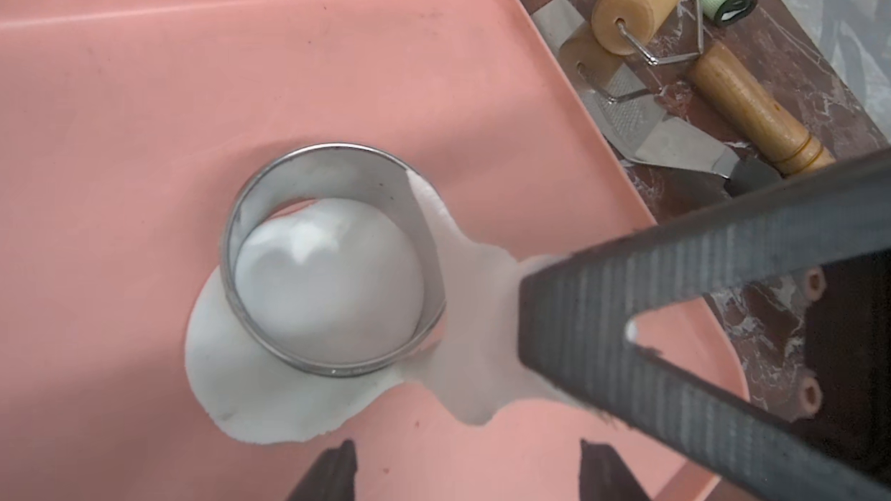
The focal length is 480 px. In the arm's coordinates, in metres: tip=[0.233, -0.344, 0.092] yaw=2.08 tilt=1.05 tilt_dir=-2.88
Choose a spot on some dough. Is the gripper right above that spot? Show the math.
Dough: pixel (295, 403)
Where the gripper would land: (369, 484)
Offset right in the picture ≈ -0.027 m
Offset up in the picture ≈ 0.022 m
Picture right, in the arm's axes = (cos(yaw), sin(yaw)) = (cos(2.08), sin(2.08)) = (-0.487, 0.873)
Picture up, in the arm's axes = (-sin(yaw), cos(yaw)) = (-0.873, -0.487)
Move = offset right × picture right + offset up × picture up = -0.027 × (-0.487, 0.873) + 0.022 × (-0.873, -0.487) = (-0.006, -0.034) m
Goal = tip + move = (0.233, -0.344) + (-0.006, -0.034) = (0.227, -0.378) m
Distance to move = √((-0.006)² + (-0.034)²) = 0.035 m
Lined up (within 0.02 m)? 0.035 ≥ 0.02, so no
